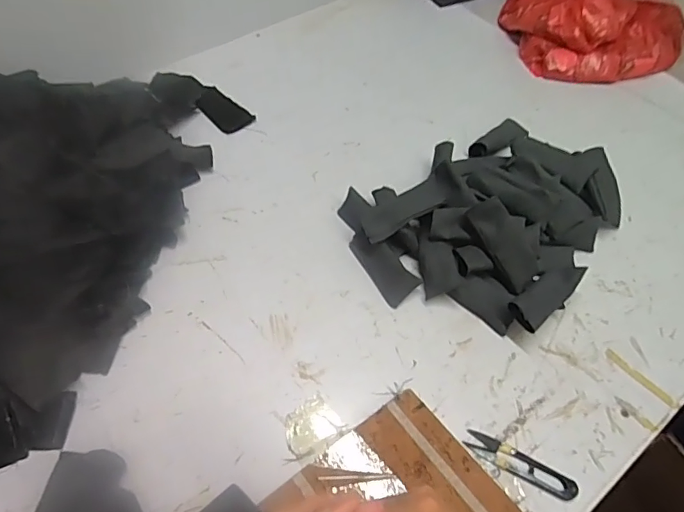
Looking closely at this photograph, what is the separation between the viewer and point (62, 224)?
0.533 meters

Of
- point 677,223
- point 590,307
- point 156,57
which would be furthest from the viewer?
point 156,57

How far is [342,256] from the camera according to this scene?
58.8 centimetres

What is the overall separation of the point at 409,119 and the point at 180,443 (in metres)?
0.569

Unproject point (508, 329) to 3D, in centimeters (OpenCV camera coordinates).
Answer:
(18.0, 8.0, 51.8)

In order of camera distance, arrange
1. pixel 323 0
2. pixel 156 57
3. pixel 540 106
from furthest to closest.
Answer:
1. pixel 323 0
2. pixel 156 57
3. pixel 540 106

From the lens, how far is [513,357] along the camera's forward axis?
505mm

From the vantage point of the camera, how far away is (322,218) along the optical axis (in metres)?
0.629

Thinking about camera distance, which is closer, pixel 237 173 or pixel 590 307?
pixel 590 307

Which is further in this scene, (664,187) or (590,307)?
(664,187)

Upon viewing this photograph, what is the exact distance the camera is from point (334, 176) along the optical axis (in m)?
0.676

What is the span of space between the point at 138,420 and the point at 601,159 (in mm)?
620

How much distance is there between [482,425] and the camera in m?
0.458

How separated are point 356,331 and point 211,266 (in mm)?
194

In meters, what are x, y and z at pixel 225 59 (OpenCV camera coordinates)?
(-0.199, -0.333, 0.850)

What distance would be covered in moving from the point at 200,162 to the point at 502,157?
419 millimetres

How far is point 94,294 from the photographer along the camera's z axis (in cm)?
51.6

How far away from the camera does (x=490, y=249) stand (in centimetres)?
53.1

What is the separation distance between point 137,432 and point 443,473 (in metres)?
0.288

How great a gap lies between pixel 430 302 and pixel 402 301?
1.24 inches

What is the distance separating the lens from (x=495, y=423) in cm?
46.0

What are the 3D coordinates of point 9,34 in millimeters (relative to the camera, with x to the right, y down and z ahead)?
(-496, -330, 749)

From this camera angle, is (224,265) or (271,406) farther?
(224,265)
